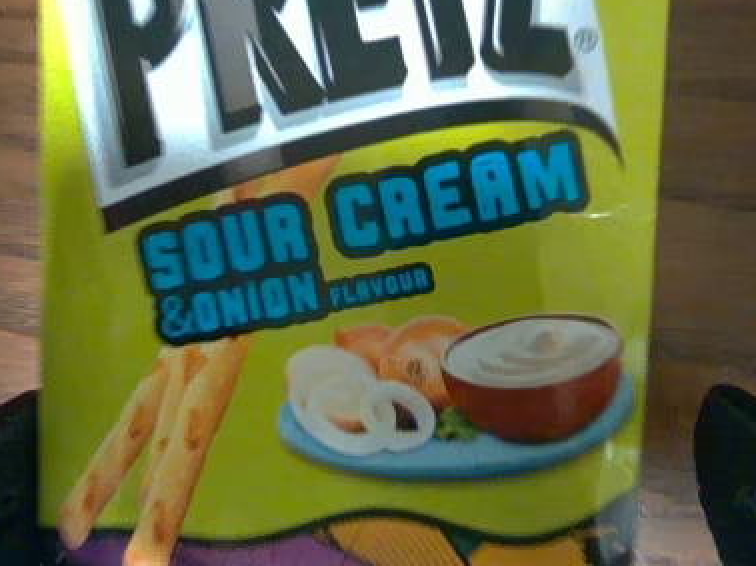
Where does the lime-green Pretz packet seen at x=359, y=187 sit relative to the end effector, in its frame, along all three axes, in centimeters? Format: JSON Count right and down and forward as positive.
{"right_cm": -0.1, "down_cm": -4.2, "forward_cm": -0.3}

